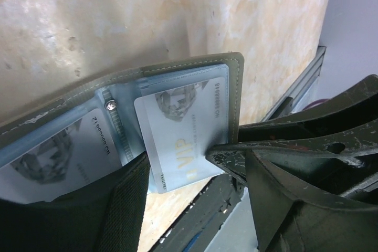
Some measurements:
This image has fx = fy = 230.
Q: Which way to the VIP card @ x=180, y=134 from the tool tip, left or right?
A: Left.
